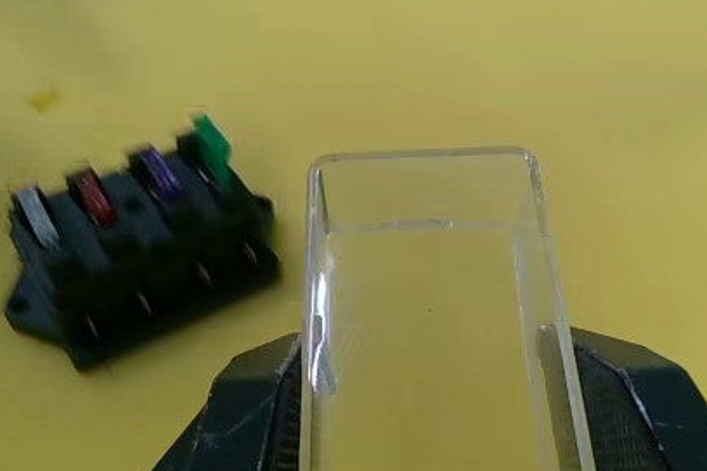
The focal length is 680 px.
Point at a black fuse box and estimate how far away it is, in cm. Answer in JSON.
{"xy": [141, 248], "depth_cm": 17.2}
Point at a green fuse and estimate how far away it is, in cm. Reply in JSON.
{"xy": [215, 149], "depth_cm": 18.3}
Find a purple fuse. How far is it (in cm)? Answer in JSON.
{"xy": [160, 179], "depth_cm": 17.8}
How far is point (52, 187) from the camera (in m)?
0.214
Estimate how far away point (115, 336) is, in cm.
17.9
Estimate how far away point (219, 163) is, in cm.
18.4
